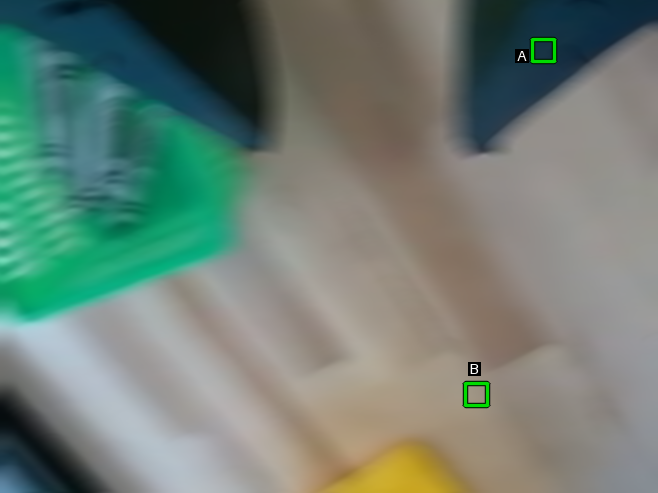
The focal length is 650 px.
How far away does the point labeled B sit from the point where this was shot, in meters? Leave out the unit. 0.320
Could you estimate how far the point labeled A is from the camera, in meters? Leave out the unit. 0.066
